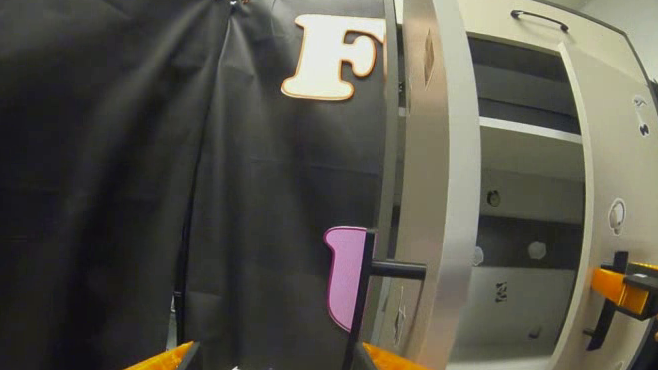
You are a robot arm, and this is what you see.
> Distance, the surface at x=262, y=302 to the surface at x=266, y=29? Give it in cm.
Roughly 79.5 centimeters
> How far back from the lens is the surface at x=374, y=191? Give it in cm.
Roughly 68.2 centimeters
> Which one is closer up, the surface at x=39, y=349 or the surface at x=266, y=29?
The surface at x=39, y=349
